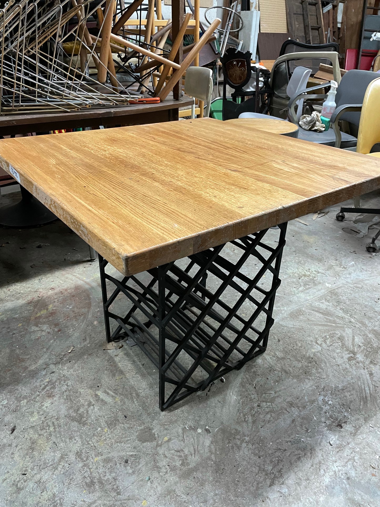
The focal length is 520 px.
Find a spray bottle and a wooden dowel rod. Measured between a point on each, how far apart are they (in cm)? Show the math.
Spray bottle: at (329, 105), depth ≈ 294.2 cm
Wooden dowel rod: at (138, 49), depth ≈ 200.1 cm
Offset in the image plane ≈ 98.9 cm
Depth offset = 294.2 − 200.1 = 94.1 cm
Distance = √(offset in the image plane² + depth offset²) = √(98.9² + 94.1²) = 136.5 cm
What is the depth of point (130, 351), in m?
1.857
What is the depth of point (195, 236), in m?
1.278
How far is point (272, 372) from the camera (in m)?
1.793
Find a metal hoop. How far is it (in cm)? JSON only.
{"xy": [225, 9], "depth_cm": 493.5}
